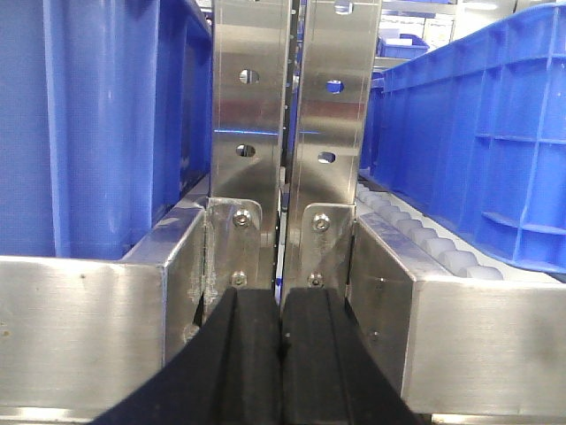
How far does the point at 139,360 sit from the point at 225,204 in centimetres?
13.5

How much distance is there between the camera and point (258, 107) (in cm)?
28.4

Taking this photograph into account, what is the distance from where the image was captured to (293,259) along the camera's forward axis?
1.055 ft

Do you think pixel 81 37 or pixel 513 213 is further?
pixel 513 213

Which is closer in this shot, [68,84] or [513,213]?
[68,84]

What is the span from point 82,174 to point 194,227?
7.8 cm

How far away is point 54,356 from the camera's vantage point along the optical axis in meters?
0.190

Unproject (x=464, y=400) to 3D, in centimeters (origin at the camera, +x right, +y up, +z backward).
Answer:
(8.9, -9.7, -20.6)

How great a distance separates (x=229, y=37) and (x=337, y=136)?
97mm

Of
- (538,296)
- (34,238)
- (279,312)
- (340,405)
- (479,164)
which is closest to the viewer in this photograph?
(340,405)

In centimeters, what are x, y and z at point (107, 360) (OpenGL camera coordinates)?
(-7.3, -7.4, -19.3)

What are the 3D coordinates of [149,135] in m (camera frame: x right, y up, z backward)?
(-0.076, 0.035, -0.266)

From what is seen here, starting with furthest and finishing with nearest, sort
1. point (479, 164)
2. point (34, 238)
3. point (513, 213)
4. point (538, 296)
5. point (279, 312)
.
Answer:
1. point (479, 164)
2. point (513, 213)
3. point (34, 238)
4. point (538, 296)
5. point (279, 312)

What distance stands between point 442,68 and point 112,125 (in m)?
0.310

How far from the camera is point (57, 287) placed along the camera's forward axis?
191mm

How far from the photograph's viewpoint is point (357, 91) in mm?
292

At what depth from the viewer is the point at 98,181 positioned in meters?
0.231

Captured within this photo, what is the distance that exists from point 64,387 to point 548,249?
10.75 inches

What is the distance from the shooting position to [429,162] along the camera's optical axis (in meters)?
0.432

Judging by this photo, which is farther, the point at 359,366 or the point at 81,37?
the point at 81,37

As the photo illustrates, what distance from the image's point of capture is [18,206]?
0.227 meters

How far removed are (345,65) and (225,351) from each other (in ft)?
0.782

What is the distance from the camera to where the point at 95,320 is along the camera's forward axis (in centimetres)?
19.1
